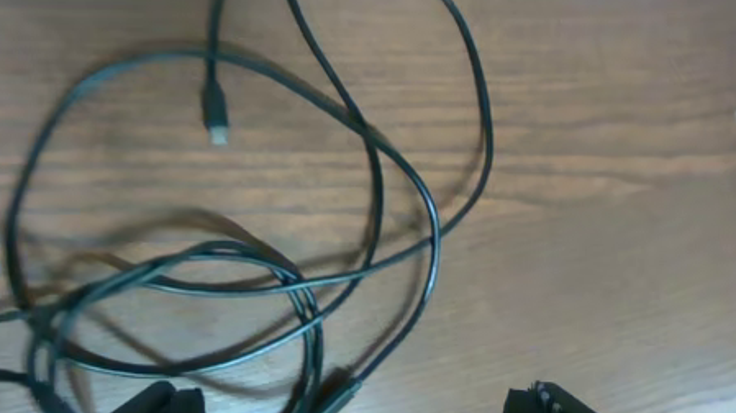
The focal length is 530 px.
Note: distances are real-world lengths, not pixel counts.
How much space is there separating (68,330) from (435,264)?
0.195 m

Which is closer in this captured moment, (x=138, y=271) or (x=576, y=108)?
(x=138, y=271)

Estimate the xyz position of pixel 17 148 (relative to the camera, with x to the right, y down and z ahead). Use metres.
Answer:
(-0.168, -0.028, 0.251)

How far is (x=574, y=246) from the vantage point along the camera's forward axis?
36.1 cm

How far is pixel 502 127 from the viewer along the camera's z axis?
350mm

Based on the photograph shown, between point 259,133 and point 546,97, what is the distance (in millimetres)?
197

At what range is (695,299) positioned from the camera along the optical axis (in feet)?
1.298

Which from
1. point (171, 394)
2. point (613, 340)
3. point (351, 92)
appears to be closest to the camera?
point (171, 394)

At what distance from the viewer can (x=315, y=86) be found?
1.009 feet

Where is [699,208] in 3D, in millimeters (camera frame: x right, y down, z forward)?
(250, 2, 405)

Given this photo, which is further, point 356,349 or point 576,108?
point 576,108

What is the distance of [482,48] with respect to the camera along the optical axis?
350 millimetres

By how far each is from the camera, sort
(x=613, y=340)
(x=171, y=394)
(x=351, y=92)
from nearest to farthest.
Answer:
(x=171, y=394) < (x=351, y=92) < (x=613, y=340)

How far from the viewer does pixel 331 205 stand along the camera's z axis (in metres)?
0.304

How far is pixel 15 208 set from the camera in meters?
0.247

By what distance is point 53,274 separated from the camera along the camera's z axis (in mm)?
251

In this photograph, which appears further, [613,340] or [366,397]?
[613,340]

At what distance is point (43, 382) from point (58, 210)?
3.23 inches

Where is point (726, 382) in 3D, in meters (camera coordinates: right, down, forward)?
(0.271, 0.133, 0.399)

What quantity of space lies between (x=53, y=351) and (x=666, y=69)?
0.443m

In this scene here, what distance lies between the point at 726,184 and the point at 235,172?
0.375m

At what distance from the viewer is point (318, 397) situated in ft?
0.952

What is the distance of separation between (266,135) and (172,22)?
0.076 metres
